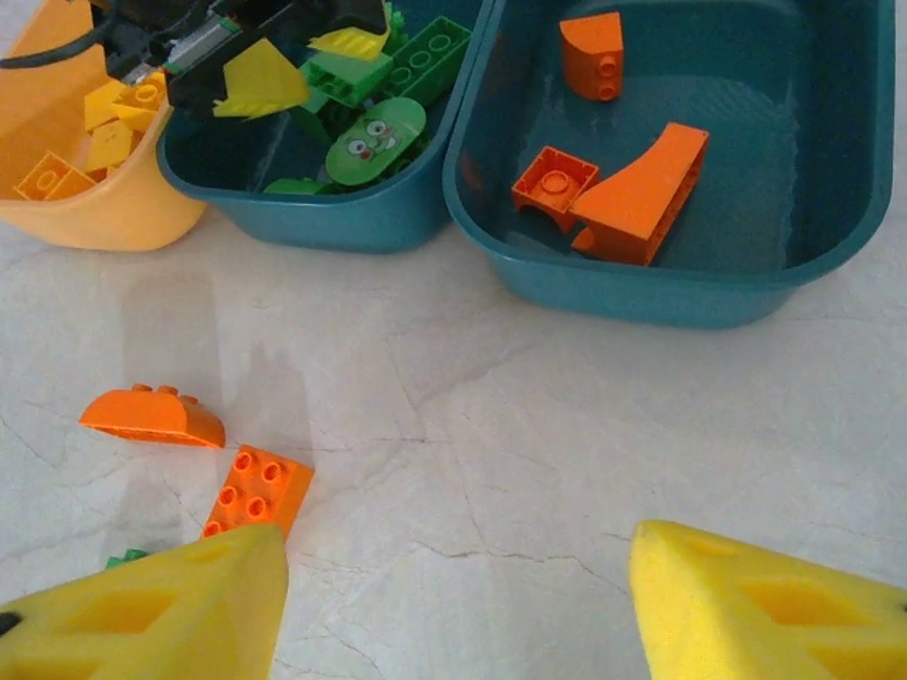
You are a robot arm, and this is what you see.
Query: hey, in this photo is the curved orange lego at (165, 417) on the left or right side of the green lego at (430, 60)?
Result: left
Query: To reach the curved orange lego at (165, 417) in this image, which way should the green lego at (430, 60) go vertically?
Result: down
